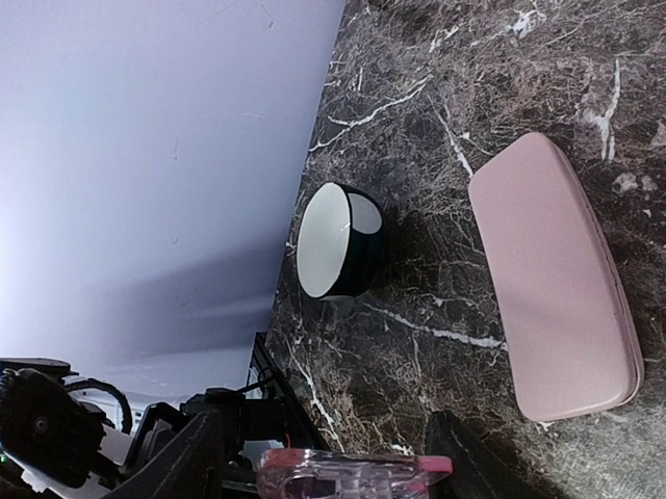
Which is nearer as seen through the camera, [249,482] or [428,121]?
[249,482]

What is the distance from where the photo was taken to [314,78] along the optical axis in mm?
605

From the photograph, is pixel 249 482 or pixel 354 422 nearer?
pixel 249 482

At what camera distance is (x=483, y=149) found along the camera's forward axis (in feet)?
0.83

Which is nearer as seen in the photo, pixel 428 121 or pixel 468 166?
pixel 468 166

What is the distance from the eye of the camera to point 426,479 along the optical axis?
65 mm

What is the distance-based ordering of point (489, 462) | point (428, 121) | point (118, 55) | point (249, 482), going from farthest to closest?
point (118, 55)
point (428, 121)
point (249, 482)
point (489, 462)

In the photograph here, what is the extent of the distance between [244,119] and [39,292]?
483 millimetres

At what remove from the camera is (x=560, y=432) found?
16.0 centimetres

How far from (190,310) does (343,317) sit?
0.34 metres

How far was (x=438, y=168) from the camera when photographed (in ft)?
0.98

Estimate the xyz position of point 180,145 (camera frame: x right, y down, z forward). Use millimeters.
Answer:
(-237, -175, 544)

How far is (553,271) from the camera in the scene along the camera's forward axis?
162 mm

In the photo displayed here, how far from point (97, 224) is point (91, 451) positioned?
1.668 ft

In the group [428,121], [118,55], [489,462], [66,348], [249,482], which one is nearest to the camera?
[489,462]

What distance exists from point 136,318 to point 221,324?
0.16 m

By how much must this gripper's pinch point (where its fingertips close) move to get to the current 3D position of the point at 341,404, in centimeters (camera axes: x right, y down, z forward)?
(2.0, 12.3, 28.3)

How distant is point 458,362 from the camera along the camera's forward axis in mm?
247

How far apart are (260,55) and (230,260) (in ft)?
1.22

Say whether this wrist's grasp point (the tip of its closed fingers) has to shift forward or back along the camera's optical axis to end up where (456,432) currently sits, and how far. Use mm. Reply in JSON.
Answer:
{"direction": "back", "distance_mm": 17}

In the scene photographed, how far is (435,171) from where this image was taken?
0.991 feet

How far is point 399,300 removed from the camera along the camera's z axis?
1.058ft

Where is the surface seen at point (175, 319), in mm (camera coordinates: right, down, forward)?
(-271, 127, 607)

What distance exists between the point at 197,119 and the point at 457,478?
0.60 m

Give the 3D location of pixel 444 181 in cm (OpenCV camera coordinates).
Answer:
(10.4, -5.9, 28.9)

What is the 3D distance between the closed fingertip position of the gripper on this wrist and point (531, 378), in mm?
133

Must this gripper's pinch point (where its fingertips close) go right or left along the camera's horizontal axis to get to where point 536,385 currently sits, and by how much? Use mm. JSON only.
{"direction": "right", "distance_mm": 113}
